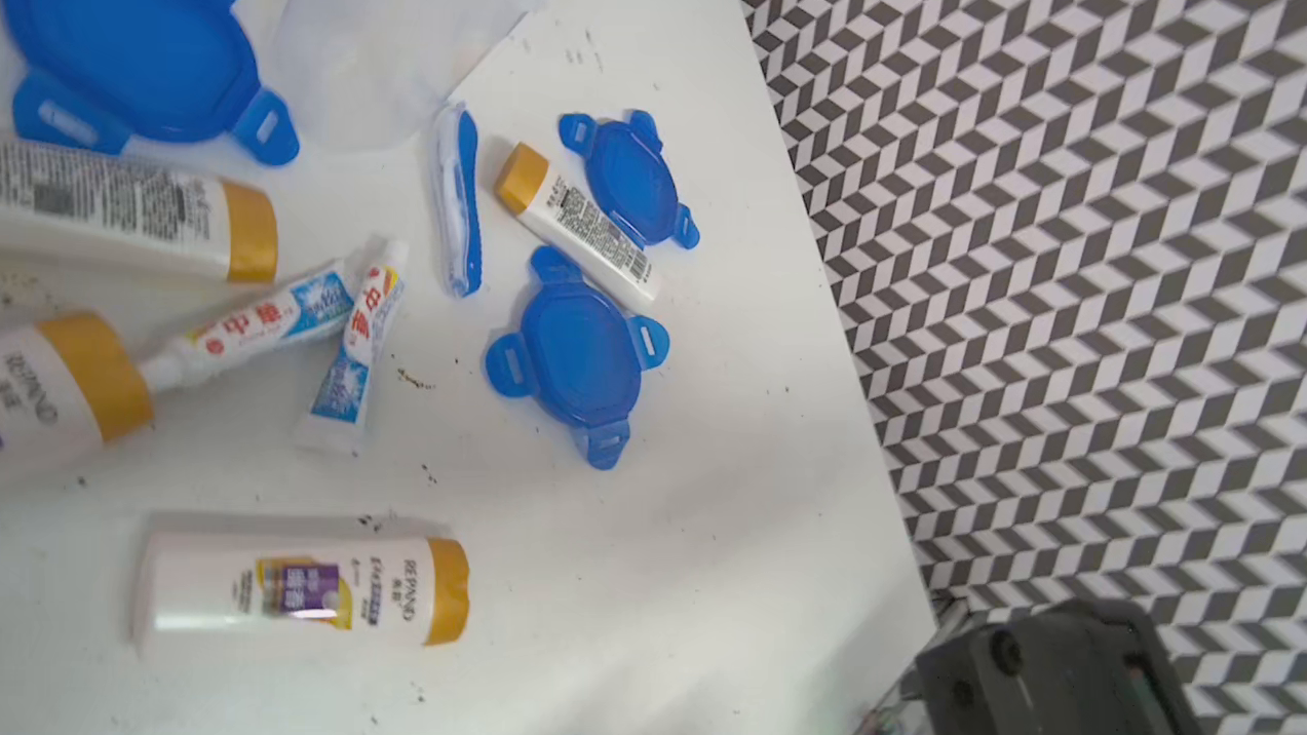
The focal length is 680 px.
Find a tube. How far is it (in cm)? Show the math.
Pixel: (336, 421)
Endpoints: (326, 449), (382, 245)
Span in pixels = √((382 - 326)² + (449 - 245)²) = 212 px
Actual span ≈ 10.0 cm
Distance = focal length × actual span / span in pixels = 680 × 10.0 / 212 = 32.1 cm
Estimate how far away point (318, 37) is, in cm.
30.1
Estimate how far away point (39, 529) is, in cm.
23.0
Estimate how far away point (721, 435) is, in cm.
51.2
